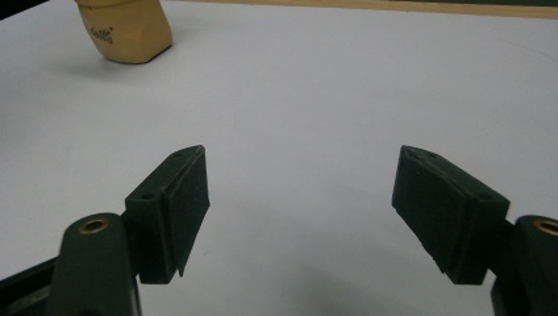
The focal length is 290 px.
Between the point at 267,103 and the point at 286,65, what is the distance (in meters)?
0.06

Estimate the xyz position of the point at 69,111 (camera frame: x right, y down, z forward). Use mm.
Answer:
(-183, -41, 249)

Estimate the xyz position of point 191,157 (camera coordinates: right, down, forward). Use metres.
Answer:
(-0.028, 0.000, 0.091)

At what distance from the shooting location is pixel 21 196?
183 mm

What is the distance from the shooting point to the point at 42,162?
20.5 cm

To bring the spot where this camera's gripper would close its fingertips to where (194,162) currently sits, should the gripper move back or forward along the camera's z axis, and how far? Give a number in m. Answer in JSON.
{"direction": "back", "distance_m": 0.023}

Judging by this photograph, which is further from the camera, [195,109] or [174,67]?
[174,67]

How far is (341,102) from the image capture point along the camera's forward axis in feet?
0.70

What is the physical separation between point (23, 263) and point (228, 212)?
0.353ft

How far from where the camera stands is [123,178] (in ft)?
0.61

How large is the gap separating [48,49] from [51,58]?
0.04 m

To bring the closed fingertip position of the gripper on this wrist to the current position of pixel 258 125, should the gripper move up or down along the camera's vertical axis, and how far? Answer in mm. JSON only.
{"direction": "up", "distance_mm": 30}

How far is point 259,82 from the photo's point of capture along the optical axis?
0.812ft

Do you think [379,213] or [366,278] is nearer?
[366,278]

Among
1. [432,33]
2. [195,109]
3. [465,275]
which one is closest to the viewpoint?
[465,275]

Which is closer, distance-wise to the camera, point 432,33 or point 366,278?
point 366,278

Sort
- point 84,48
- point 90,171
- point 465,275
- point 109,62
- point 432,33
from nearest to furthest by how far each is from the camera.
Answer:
point 465,275 < point 90,171 < point 432,33 < point 109,62 < point 84,48

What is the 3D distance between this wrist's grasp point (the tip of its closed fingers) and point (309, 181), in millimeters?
55

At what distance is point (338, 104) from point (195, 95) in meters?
0.12

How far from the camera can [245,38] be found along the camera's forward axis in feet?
1.03

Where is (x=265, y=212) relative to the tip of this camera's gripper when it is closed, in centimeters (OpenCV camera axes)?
(-1.6, 2.3, 4.2)

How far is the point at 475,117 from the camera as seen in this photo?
7.36 inches

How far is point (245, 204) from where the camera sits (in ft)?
0.52

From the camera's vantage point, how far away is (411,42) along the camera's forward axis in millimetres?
266

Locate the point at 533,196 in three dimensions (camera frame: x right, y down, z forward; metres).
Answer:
(0.128, 0.020, 0.143)

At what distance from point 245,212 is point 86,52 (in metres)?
0.32

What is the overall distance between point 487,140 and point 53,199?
0.27 m
